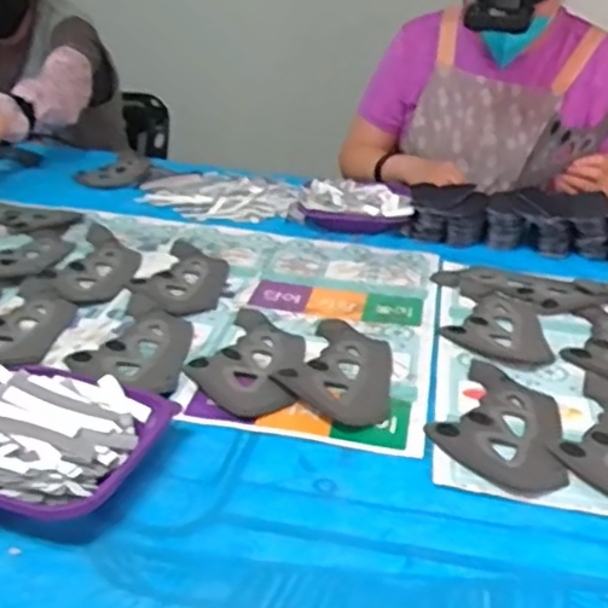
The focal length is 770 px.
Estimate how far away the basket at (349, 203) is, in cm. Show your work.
Edges: (298, 204), (413, 209)
Actual span ~ 18.1 cm
Span in the image = sqrt((413 - 298)**2 + (209 - 204)**2) = 115 px
Depth = focal length * actual span / span in the image = 770 * 18.1 / 115 = 121.2 cm
